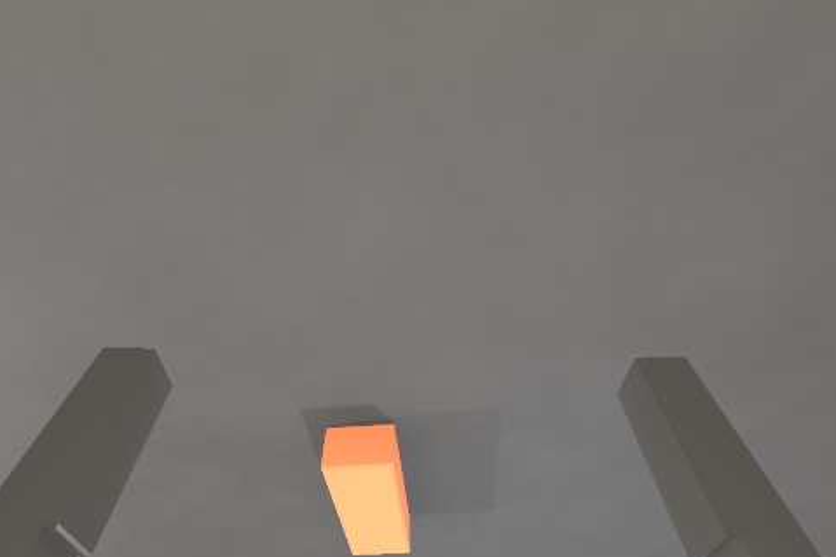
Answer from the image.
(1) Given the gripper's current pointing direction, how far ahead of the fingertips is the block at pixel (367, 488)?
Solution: about 2.7 in
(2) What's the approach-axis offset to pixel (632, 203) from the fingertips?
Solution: about 4.0 in
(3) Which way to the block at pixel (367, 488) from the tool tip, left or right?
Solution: left
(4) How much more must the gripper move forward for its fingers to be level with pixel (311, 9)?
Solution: about 4.1 in
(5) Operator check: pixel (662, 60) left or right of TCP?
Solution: right
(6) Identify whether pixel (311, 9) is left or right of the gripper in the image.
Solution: left
